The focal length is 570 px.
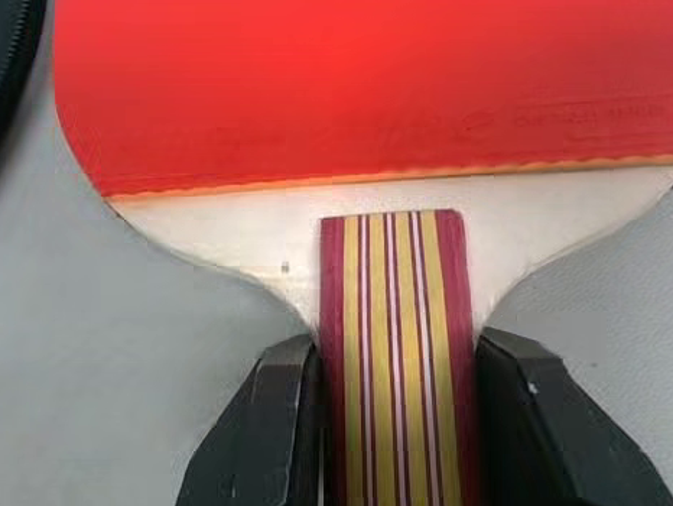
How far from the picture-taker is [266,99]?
0.374 ft

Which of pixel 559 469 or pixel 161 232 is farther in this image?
pixel 161 232

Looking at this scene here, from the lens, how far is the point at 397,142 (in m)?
0.107

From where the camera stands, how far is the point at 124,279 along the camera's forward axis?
12.0cm

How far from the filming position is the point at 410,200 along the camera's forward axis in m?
0.102

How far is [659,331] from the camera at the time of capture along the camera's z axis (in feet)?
0.354

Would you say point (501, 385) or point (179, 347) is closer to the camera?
point (501, 385)

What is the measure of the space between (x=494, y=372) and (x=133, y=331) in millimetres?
73

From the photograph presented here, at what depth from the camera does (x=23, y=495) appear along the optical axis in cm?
10.4

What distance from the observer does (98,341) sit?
0.115m

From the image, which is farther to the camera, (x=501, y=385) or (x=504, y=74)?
(x=504, y=74)

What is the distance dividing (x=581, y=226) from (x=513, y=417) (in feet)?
0.141

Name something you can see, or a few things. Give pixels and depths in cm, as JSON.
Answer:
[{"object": "paddle", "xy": [402, 62], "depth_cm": 11.3}]

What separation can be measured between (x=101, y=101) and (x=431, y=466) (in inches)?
3.71

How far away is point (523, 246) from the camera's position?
0.322 ft

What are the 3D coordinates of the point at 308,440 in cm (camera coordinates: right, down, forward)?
(-0.3, 2.3, 6.8)

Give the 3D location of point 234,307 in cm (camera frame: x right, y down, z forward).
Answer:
(-2.1, 1.1, 11.6)

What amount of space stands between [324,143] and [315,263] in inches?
0.97
